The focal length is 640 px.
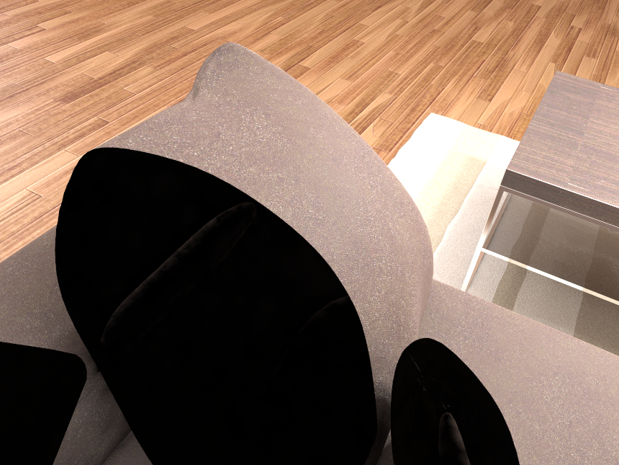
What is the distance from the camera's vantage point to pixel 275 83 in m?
1.15

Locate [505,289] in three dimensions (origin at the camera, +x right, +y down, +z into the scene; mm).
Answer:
(682, 197, 2254)

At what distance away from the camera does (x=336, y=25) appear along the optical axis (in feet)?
13.4

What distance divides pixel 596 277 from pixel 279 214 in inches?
55.4

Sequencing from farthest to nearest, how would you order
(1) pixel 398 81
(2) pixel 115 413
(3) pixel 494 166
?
(1) pixel 398 81 > (3) pixel 494 166 > (2) pixel 115 413

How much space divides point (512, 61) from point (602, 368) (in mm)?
3094

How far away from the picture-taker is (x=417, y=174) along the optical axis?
9.09ft

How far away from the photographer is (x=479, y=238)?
2.48 meters

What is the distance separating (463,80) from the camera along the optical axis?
12.0ft

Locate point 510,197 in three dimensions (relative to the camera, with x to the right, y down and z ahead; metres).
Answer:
(0.69, -0.12, 2.23)

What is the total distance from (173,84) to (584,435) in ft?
8.48

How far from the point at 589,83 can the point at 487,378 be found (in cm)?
160

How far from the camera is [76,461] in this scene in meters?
0.92

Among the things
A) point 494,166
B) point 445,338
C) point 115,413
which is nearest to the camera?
point 115,413

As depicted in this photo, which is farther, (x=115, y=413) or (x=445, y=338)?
(x=445, y=338)

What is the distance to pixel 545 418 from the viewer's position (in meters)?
1.12

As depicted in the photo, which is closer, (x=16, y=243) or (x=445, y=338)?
(x=445, y=338)

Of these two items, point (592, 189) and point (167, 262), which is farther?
point (592, 189)

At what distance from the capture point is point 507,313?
134cm

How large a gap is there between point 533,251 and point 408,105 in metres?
1.50

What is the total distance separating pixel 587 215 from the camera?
176cm

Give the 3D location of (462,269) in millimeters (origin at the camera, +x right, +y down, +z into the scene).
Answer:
(545, 130, 2302)

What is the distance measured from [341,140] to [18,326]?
1.94 ft
